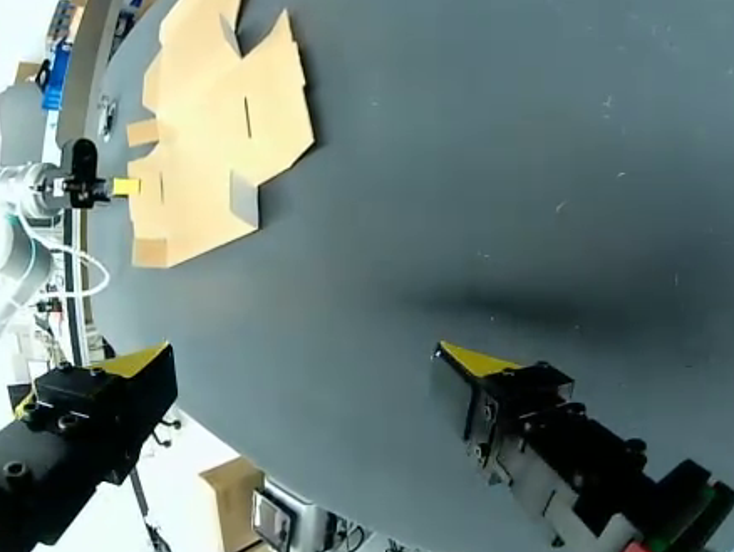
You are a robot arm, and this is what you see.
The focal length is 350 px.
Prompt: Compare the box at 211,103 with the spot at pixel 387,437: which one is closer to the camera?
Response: The spot at pixel 387,437.

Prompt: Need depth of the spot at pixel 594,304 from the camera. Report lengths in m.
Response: 0.155 meters.

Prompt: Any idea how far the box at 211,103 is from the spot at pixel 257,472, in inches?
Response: 50.9 inches.

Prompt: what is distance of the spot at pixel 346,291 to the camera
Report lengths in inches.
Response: 9.5 inches.

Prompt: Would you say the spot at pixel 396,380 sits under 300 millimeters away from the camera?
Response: Yes.

